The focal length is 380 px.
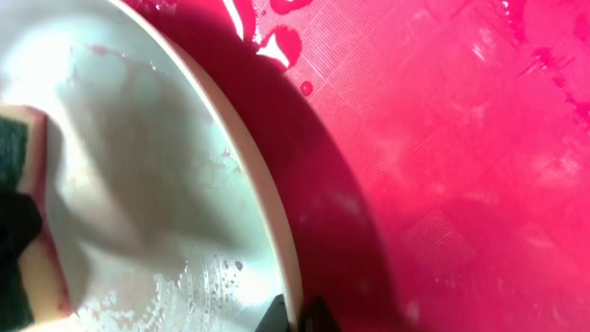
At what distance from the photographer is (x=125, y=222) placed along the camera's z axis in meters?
0.12

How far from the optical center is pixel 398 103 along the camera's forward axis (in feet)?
0.27

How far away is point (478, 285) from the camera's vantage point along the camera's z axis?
7.9 cm

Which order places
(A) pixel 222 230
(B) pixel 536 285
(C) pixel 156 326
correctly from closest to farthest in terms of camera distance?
(B) pixel 536 285, (A) pixel 222 230, (C) pixel 156 326

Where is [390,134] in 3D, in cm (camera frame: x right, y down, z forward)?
(2.1, -0.7, 8.3)

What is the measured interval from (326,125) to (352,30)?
22mm

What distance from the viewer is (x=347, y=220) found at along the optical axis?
0.300ft

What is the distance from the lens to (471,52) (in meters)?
0.07

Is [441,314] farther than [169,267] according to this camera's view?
No

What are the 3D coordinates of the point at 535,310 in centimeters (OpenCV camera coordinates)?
(4.9, 2.9, 7.4)

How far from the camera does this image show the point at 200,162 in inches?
4.16

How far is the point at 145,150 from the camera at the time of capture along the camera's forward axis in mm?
116

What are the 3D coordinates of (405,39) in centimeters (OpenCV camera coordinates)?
(2.3, -2.6, 7.9)

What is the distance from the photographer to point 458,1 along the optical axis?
73 mm

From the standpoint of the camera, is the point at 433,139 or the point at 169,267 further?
the point at 169,267

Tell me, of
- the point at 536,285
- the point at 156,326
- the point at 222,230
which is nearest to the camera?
the point at 536,285

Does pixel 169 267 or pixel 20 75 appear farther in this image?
pixel 20 75

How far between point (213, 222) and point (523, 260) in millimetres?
77

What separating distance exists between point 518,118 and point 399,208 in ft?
0.10

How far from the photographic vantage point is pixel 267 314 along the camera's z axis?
79 mm

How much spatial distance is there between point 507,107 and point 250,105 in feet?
0.20

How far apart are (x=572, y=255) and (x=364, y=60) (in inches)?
2.23

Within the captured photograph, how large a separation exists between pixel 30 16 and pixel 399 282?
0.14 meters
